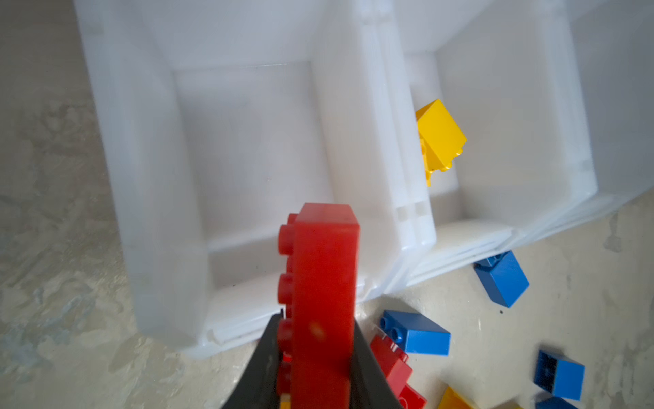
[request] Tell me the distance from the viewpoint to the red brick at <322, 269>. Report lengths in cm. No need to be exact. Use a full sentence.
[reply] The camera sees the red brick at <322, 269> at a depth of 7 cm.
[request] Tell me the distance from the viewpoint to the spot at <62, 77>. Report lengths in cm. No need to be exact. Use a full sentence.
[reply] The camera sees the spot at <62, 77> at a depth of 15 cm.
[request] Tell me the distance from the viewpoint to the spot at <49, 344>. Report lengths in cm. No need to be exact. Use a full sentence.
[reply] The camera sees the spot at <49, 344> at a depth of 14 cm.
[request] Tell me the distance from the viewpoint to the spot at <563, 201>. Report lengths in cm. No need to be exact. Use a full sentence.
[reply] The camera sees the spot at <563, 201> at a depth of 14 cm.
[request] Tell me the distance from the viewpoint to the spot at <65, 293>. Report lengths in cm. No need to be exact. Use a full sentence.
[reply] The camera sees the spot at <65, 293> at a depth of 14 cm.
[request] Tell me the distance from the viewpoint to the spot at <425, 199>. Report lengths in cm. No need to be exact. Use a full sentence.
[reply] The camera sees the spot at <425, 199> at a depth of 11 cm.
